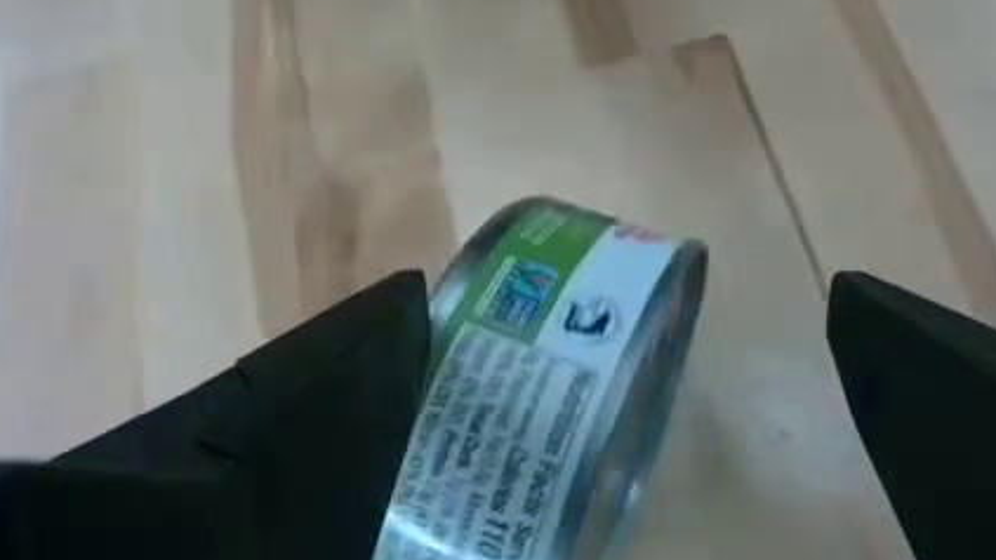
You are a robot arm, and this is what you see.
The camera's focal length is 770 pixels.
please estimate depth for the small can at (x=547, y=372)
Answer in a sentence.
The camera is separated from the small can at (x=547, y=372) by 11 centimeters.
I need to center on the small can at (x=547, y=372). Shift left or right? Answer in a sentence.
With respect to the fingers, the small can at (x=547, y=372) is located on the left.
